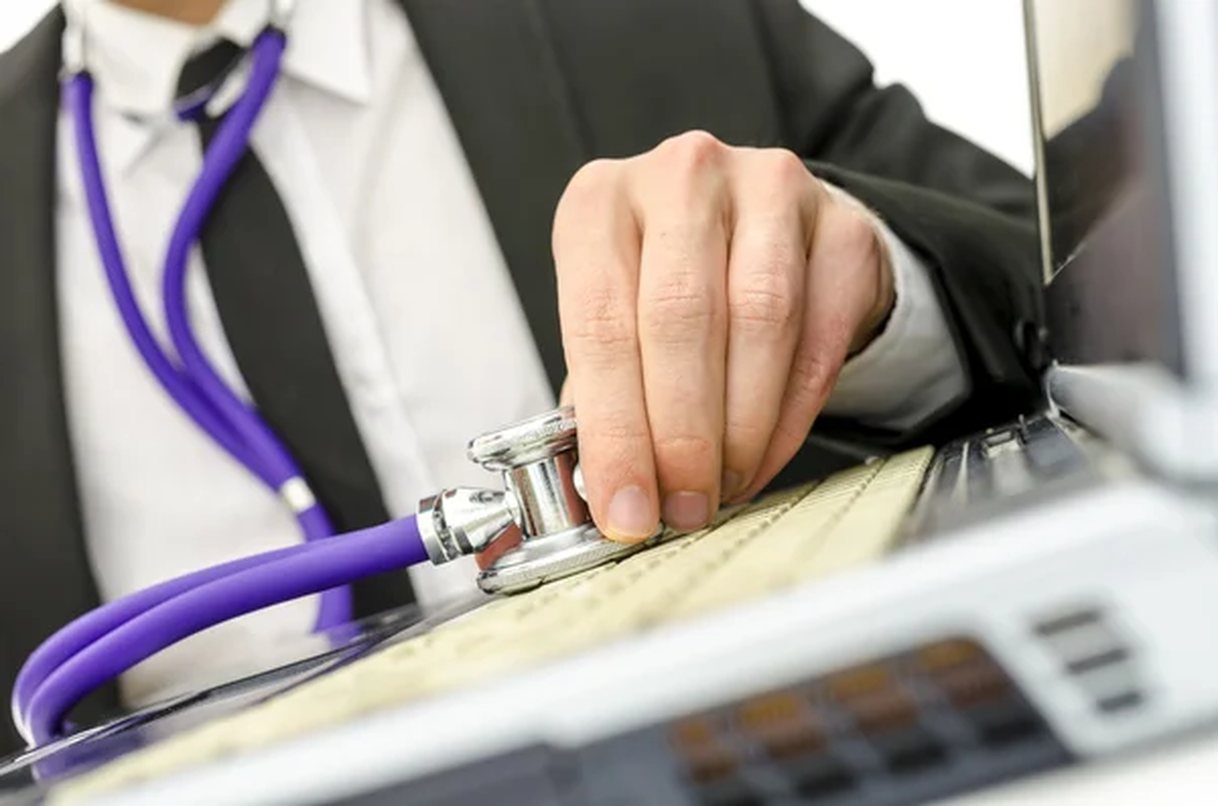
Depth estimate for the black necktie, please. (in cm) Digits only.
70.7
